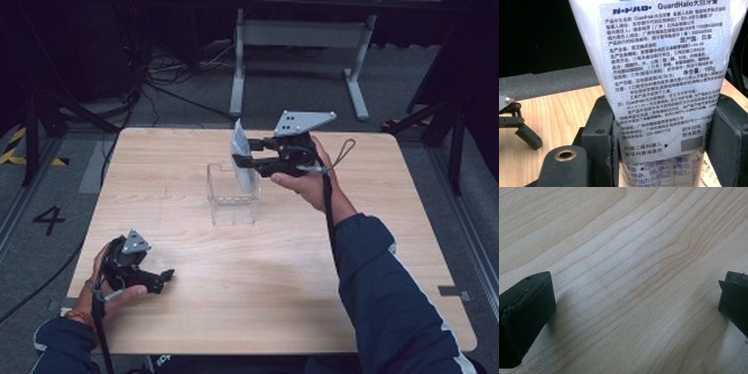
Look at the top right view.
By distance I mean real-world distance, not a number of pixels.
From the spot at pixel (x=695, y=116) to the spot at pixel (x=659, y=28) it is 1.3in.
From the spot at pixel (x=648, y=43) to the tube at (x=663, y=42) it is 0.2in.
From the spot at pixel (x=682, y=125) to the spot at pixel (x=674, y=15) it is 1.4in.
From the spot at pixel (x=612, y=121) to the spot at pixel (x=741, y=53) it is 62.3in.
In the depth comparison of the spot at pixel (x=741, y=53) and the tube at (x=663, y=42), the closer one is the tube at (x=663, y=42).
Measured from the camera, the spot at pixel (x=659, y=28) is 2.8in away.
